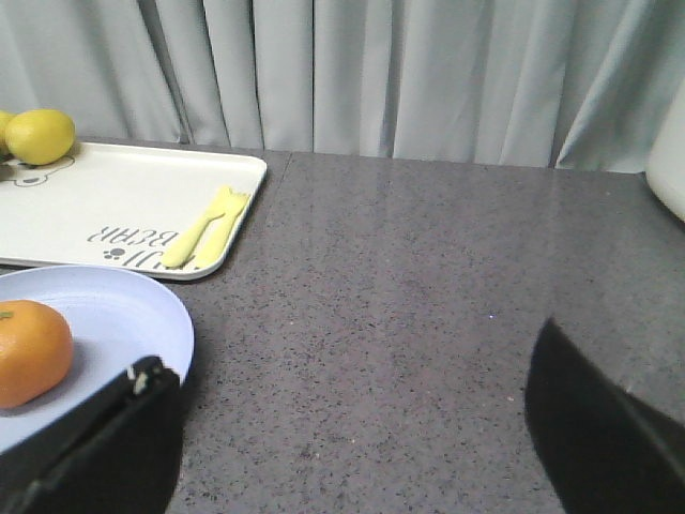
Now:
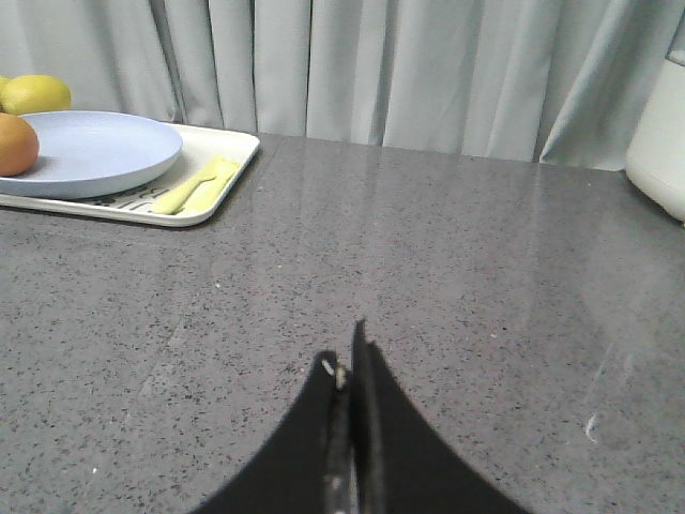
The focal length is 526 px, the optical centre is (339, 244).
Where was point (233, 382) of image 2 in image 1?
[250, 474]
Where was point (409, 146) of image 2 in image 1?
[420, 156]
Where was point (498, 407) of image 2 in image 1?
[516, 489]
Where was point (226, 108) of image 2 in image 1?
[232, 127]
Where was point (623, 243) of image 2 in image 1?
[644, 268]
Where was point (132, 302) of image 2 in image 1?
hidden
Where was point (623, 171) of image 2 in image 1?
[643, 174]
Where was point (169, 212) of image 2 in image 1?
[179, 263]
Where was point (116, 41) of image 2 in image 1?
[115, 65]
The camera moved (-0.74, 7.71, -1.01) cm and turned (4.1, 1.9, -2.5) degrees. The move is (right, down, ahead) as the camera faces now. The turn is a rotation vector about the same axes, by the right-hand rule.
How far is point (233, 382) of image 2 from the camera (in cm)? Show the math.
In image 1: (250, 474)
Lens distortion: small
With the camera's turn undone = (250, 474) rotated by (-4.1, -1.9, 2.5) degrees = (217, 517)
Shift in y = 517 - 382 = 135 px
Pixels from centre = 517 - 244 = 273 px
Depth = (focal length * move down - pixels from centre * move ahead) / shift = (526 * 7.71 - 273 * (-1.01)) / 135 = (4055.46 - (-275.73)) / 135 = 4331.19 / 135 = 32.1 cm
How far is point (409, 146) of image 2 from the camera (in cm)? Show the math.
In image 1: (420, 156)
Lens distortion: small
With the camera's turn undone = (420, 156) rotated by (-4.1, -1.9, 2.5) degrees = (404, 198)
Shift in y = 198 - 146 = 52 px
Pixels from centre = 198 - 244 = -46 px
Depth = (focal length * move down - pixels from centre * move ahead) / shift = (526 * 7.71 - (-46) * (-1.01)) / 52 = (4055.46 - 46.46) / 52 = 4009 / 52 = 77.1 cm
